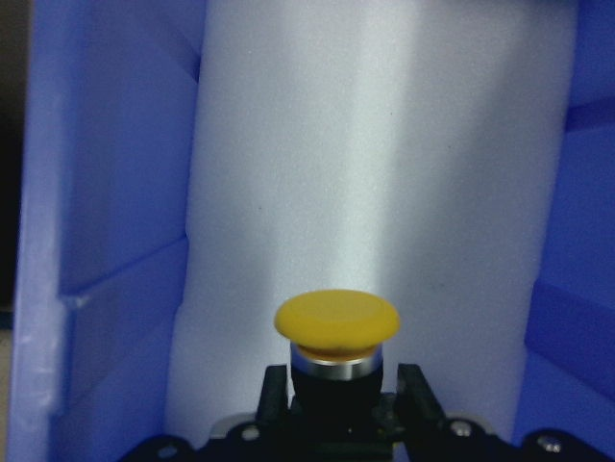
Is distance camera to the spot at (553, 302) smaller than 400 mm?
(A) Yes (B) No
A

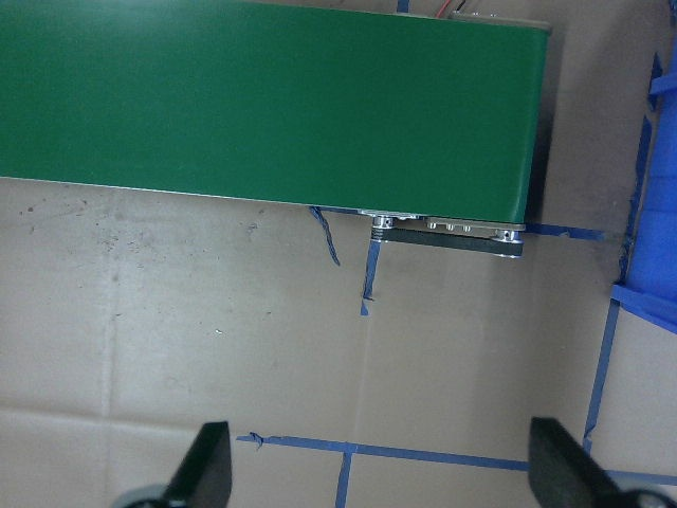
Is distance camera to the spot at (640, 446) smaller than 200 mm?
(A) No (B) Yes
A

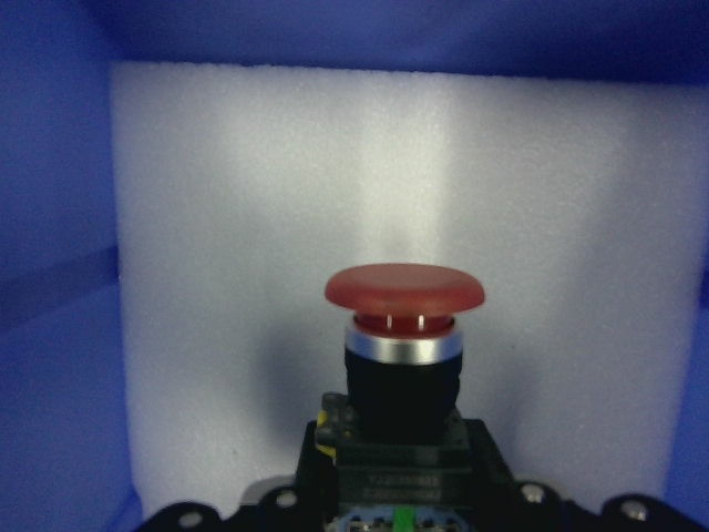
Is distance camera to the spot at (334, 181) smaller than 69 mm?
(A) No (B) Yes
A

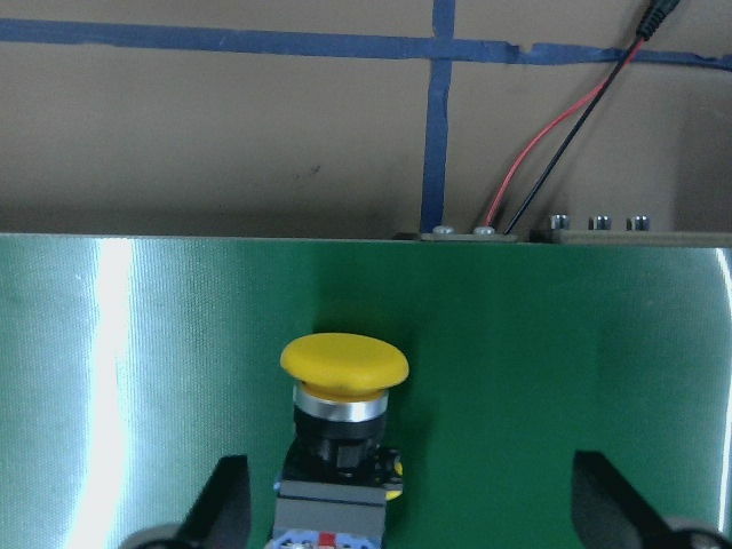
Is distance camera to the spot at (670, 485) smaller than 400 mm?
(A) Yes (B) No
A

